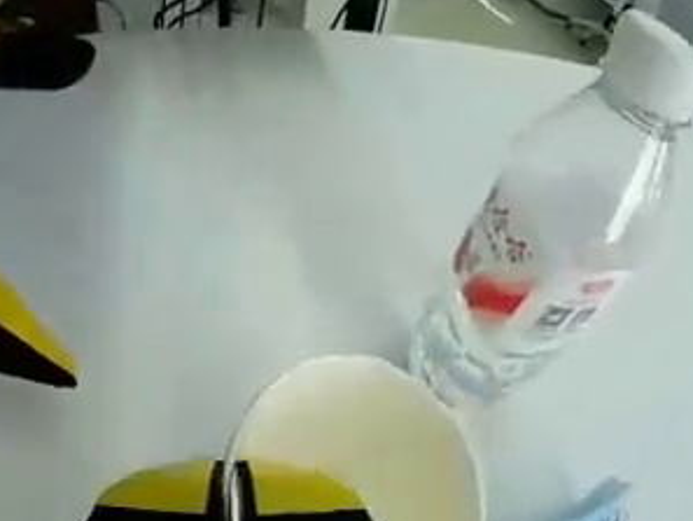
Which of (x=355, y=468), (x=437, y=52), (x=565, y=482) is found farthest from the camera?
(x=437, y=52)

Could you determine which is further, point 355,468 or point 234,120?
point 234,120

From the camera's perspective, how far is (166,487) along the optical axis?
0.086 meters

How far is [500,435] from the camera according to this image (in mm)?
218

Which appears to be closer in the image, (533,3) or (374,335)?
(374,335)

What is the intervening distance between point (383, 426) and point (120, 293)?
148 mm

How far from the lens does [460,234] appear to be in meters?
0.300

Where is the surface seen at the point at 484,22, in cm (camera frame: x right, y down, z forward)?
(96.4, -148.7, 283.3)

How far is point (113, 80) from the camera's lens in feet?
1.093

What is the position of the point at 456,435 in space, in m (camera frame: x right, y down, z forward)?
(0.034, 0.050, 0.134)

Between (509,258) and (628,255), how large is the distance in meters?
0.041

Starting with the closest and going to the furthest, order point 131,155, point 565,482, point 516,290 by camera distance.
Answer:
point 516,290, point 565,482, point 131,155

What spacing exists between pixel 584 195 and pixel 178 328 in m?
0.176

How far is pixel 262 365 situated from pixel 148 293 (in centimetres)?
6.6

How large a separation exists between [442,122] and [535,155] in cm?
25.3

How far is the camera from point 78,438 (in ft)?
0.554

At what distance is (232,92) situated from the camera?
0.349 m

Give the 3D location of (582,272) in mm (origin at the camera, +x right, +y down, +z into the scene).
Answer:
(74, 4, 140)

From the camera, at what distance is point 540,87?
48.8 cm

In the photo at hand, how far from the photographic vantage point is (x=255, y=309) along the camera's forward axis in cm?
23.2

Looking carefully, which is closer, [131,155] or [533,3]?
[131,155]

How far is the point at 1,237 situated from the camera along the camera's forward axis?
0.219 meters

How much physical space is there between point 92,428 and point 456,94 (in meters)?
0.389
